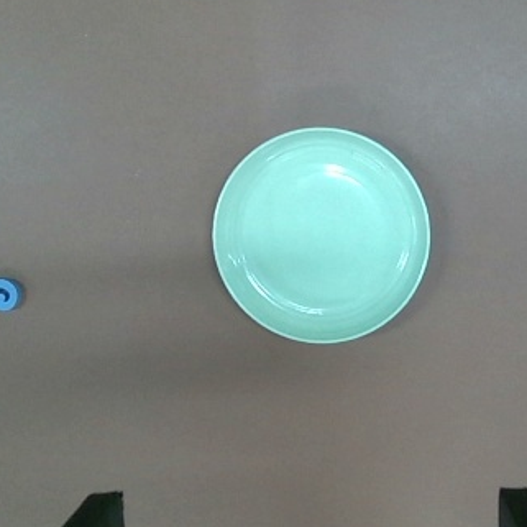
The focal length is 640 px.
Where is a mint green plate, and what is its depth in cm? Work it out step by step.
Location: (322, 222)
Edges: (214, 235), (429, 235)
Span in pixels = 429 - 214 = 215 px
True span ≈ 19.7 cm
Distance from the camera = focal length · true span / span in pixels = 640 · 19.7 / 215 = 58.6 cm
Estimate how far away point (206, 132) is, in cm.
59.0
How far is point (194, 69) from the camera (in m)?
0.581
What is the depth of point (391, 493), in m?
0.648
